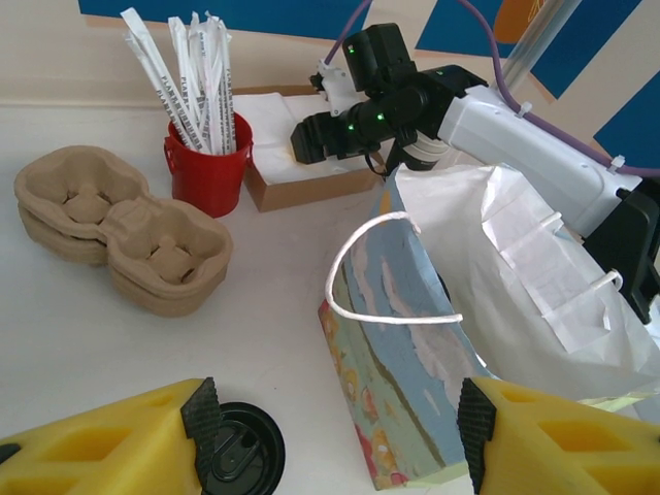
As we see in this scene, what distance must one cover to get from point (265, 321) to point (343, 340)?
0.331 feet

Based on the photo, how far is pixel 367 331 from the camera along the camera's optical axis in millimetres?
368

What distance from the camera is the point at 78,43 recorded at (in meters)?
0.549

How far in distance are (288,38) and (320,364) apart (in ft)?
1.674

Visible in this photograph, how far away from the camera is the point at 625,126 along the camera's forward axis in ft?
2.347

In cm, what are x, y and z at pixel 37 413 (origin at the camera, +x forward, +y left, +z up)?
(36.7, 26.8, -15.2)

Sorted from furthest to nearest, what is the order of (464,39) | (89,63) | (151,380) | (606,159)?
(464,39) → (89,63) → (151,380) → (606,159)

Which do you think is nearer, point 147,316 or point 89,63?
point 147,316

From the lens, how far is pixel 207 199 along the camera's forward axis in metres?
0.520

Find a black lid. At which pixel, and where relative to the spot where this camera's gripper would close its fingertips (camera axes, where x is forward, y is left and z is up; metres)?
(231, 454), offset (0.260, 0.089, -0.147)

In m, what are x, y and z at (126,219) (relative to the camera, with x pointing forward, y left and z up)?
(0.402, 0.204, 0.028)

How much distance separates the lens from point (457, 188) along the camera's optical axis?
0.376 metres

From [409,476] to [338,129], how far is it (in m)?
0.409

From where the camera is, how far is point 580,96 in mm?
779

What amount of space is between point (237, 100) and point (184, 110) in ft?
0.628

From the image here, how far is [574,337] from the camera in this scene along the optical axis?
0.313 meters

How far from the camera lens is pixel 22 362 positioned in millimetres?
386

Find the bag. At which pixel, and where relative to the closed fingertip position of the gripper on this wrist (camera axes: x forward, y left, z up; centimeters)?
(413, 340), offset (20.1, -5.8, -3.3)
